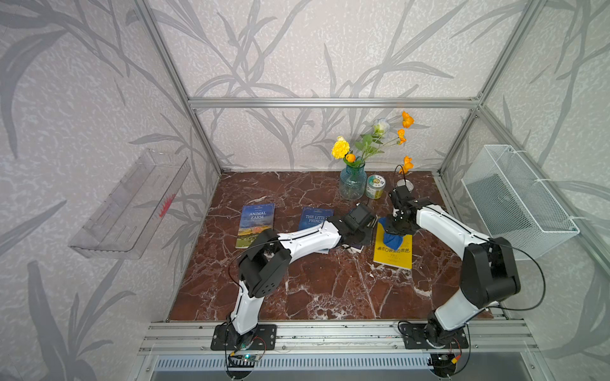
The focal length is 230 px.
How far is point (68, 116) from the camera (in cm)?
52.7
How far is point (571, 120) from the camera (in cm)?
63.9
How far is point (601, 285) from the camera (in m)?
0.572
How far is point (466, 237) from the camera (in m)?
0.508
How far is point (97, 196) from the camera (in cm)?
59.9
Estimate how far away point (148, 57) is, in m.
0.768
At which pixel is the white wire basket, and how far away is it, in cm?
(537, 226), 59.5 cm
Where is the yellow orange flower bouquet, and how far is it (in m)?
(368, 145), 0.945 m
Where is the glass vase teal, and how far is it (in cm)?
(351, 183), 103.0 cm
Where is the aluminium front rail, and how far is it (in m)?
(286, 337), 0.766 m
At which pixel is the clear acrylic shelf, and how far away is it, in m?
(126, 224), 0.699 m
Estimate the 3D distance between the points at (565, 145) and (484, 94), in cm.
37.2
